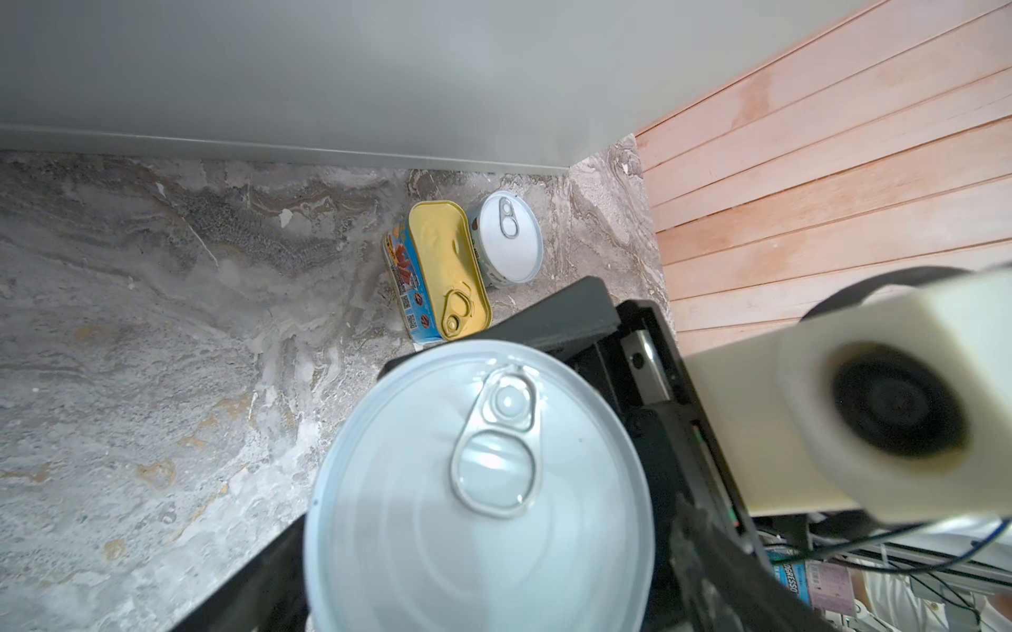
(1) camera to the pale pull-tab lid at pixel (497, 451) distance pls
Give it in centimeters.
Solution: 8 cm.
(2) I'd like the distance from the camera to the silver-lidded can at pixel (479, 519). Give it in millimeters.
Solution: That's 81 mm.
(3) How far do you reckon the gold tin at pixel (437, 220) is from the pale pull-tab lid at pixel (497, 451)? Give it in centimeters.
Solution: Somewhere around 22 cm.
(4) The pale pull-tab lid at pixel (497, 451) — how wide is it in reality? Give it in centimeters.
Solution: My estimate is 2 cm.
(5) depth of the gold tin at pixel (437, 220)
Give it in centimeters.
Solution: Around 27 cm.
